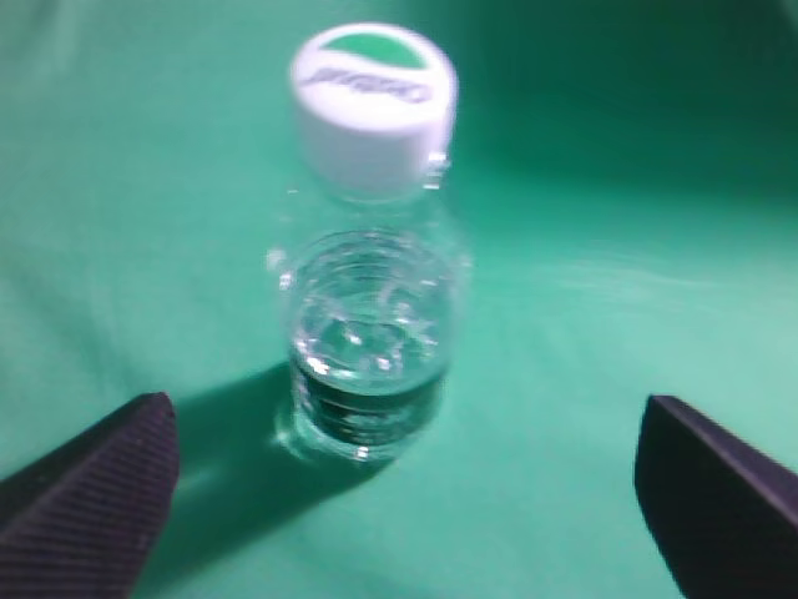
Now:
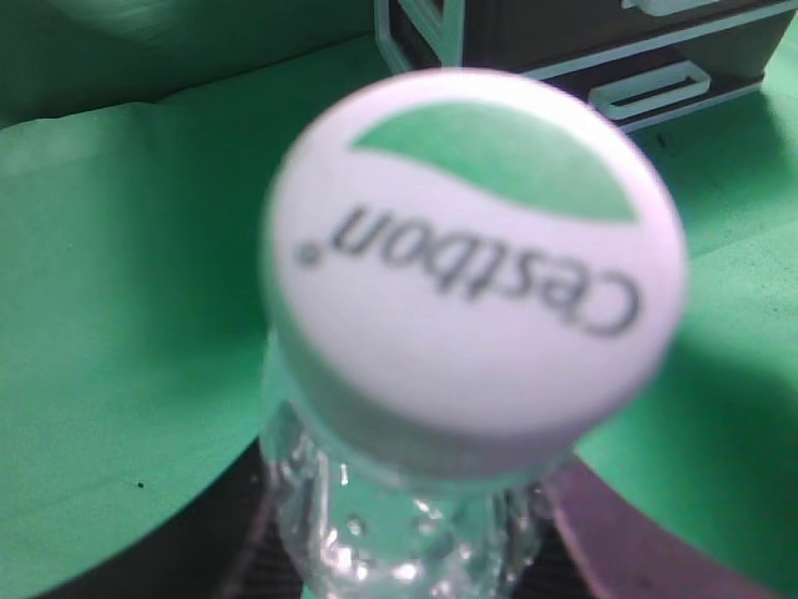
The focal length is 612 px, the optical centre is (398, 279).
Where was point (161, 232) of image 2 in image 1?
[438, 33]
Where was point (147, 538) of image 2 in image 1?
on the gripper
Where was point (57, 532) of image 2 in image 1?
[233, 300]
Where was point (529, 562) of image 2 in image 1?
on the gripper
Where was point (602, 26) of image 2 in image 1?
out of view
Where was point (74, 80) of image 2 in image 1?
out of view
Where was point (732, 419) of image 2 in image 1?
out of view
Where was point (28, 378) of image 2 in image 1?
[249, 127]
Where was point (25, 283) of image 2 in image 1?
[274, 33]
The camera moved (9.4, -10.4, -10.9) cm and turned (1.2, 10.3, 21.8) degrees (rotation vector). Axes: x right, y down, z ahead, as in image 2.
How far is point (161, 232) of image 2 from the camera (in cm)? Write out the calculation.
In image 1: (438, 33)
Lens distortion: small
Without the rotation = (438, 33) rotated by (-1.2, -10.3, -21.8) degrees = (237, 67)
Parallax in y = 67 - 232 = -165 px
Pixels from centre = 67 - 279 = -212 px
Depth = (focal length * move down - pixels from centre * move ahead) / parallax = (612 * (-10.4) - (-212) * (-10.9)) / (-165) = (-6364.8 - 2310.8) / (-165) = -8675.6 / (-165) = 52.6 cm
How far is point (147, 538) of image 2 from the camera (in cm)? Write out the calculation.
In image 1: it moves with the camera, so can't triangulate
Depth: about 7.2 cm
